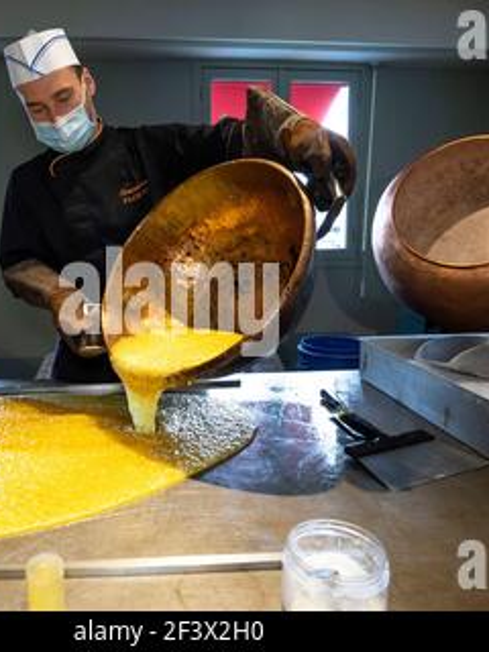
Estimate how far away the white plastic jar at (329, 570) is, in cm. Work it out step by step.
Edges: (281, 564), (389, 564)
Actual size ≈ 12.0 cm
Size in pixels = 389 - 281 = 108 px
Focal length ≈ 540 px
Depth = focal length × actual size / size in pixels = 540 × 12.0 / 108 = 60.0 cm
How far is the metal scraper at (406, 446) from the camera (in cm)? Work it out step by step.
Edges: (319, 393), (486, 464)
Actual size ≈ 31.2 cm
Size in pixels = √((486 - 319)² + (464 - 393)²) = 181 px
Depth = focal length × actual size / size in pixels = 540 × 31.2 / 181 = 93.1 cm
